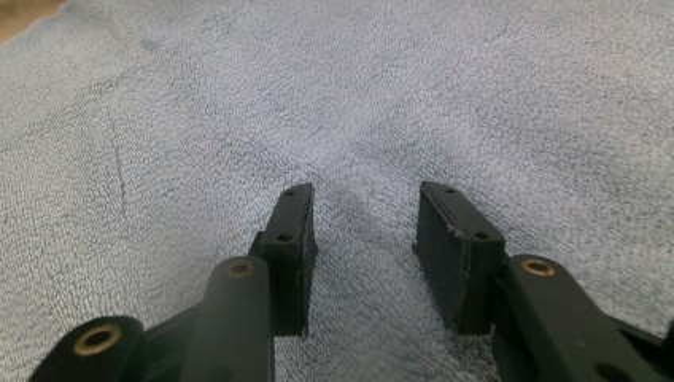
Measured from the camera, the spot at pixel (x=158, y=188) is 16 centimetres away.
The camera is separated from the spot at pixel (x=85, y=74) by 22 centimetres.
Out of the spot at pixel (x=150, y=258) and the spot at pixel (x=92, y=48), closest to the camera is the spot at pixel (x=150, y=258).
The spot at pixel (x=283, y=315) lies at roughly 7 centimetres from the camera.
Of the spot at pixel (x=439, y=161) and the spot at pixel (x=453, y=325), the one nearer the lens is the spot at pixel (x=453, y=325).
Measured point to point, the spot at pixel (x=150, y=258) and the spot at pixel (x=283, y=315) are 10 centimetres apart.
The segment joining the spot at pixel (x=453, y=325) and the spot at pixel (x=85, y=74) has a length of 26 centimetres.
